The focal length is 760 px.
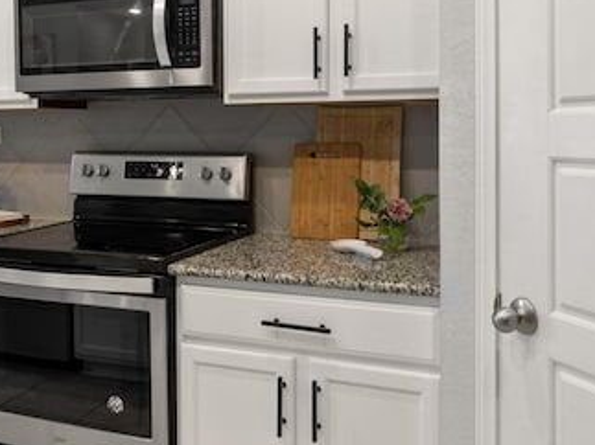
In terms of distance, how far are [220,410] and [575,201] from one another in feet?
3.75

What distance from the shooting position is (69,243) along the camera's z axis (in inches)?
92.6

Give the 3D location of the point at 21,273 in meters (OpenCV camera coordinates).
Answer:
(-0.85, 0.16, 2.26)

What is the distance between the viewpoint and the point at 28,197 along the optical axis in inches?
122

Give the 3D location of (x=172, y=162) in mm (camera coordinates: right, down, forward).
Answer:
(-453, -216, 2705)

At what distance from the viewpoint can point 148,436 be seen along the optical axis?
7.22 ft

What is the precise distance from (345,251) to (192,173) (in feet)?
2.20

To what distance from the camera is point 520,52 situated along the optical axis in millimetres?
1559

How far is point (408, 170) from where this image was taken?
2.58 metres

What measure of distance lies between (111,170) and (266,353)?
1071 millimetres

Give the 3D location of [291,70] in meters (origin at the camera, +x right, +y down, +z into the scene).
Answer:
(-0.02, -0.47, 2.31)

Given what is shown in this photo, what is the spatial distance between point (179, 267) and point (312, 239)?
23.4 inches

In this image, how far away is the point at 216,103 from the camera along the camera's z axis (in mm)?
2737

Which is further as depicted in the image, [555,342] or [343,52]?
[343,52]

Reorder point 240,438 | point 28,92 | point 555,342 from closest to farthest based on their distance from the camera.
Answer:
point 555,342 < point 240,438 < point 28,92

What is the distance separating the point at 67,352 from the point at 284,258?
2.34ft

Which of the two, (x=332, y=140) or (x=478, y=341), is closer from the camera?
(x=478, y=341)

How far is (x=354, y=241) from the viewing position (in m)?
2.32

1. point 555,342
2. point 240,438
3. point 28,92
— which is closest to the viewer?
point 555,342

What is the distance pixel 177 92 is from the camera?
242 centimetres

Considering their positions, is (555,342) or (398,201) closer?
(555,342)

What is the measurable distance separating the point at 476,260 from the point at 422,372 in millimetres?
397

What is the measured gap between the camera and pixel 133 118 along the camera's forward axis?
9.35ft
